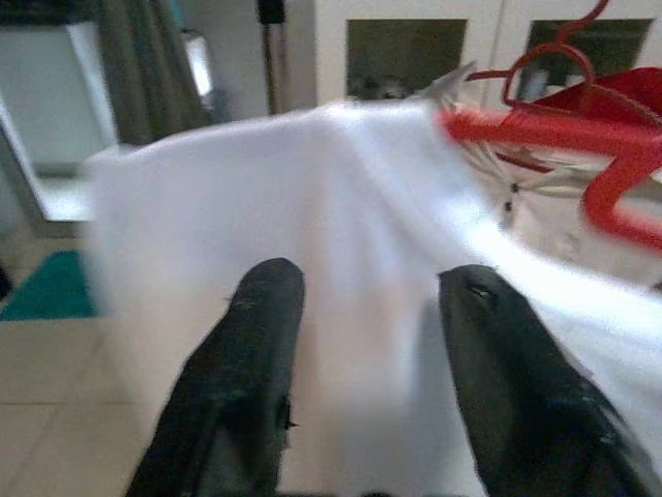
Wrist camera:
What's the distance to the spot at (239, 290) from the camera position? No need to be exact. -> 3 inches or so.
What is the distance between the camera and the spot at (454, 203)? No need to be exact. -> 4 inches.
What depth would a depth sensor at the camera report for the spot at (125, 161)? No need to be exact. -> Estimated at 5 inches.
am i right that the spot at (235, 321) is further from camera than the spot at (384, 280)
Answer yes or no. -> no
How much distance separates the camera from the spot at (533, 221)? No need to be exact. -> Roughly 19 inches from the viewpoint.
